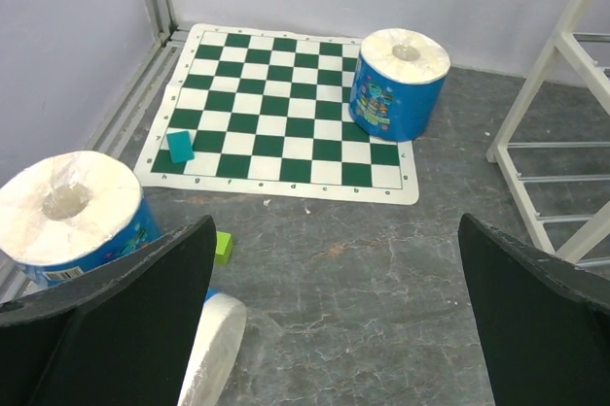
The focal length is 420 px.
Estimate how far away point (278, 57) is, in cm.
64.7
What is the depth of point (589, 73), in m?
0.375
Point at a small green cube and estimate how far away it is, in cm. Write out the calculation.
Location: (226, 238)
Endpoints: (222, 264), (225, 233)
Size in pixels = sqrt((225 - 222)^2 + (264 - 233)^2) = 31 px
Actual size: about 3.1 cm
Depth = focal length * actual size / size in pixels = 420 * 3.1 / 31 = 42.0 cm
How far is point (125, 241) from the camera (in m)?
0.336
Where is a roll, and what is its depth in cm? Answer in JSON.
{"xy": [68, 219], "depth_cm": 32.4}
